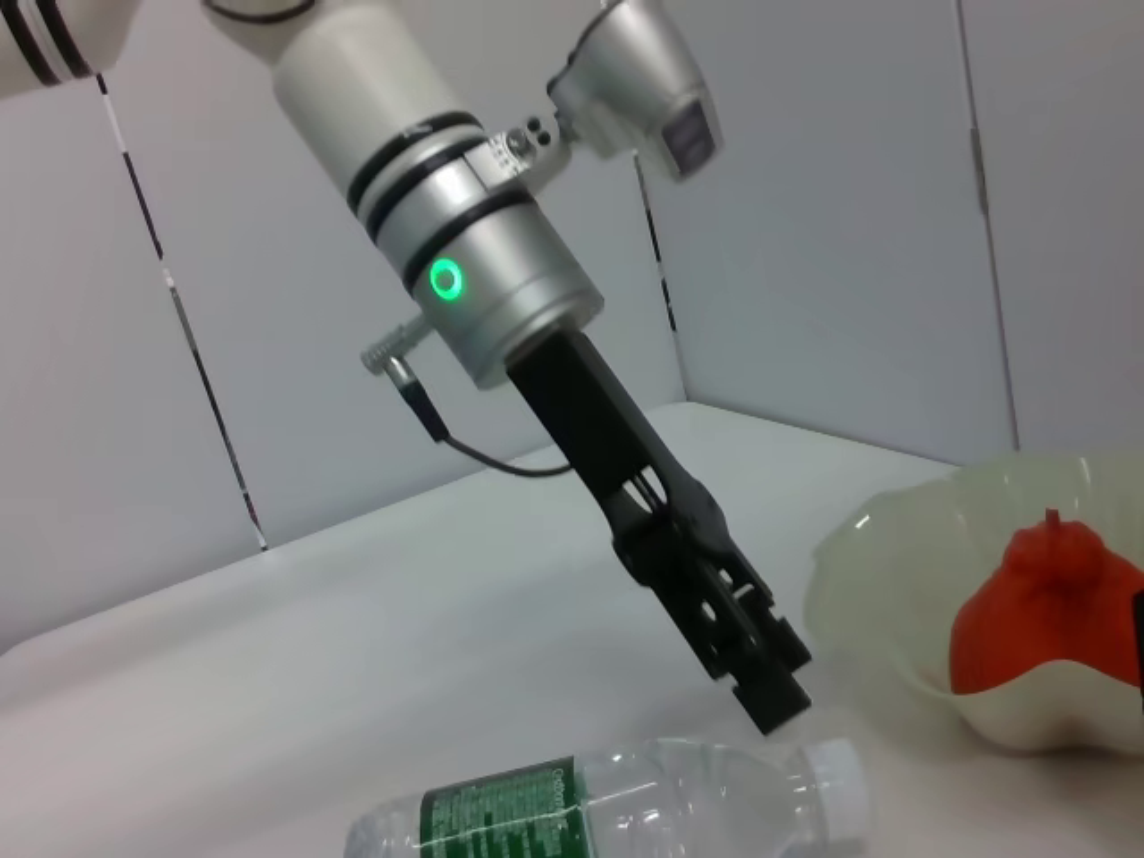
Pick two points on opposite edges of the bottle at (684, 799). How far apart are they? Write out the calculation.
Real size ~ 15.9 cm
Opposite edges: (406, 799), (867, 799)
Size in pixels = 867 - 406 = 461 px
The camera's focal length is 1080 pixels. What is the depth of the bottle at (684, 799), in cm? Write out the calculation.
Depth = focal length * real size / size in pixels = 1080 * 15.9 / 461 = 37.2 cm
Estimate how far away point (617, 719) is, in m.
0.51
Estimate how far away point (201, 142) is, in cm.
82.4
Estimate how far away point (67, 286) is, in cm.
81.0
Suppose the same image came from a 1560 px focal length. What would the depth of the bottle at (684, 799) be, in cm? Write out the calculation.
Depth = focal length * real size / size in pixels = 1560 * 15.9 / 461 = 53.8 cm
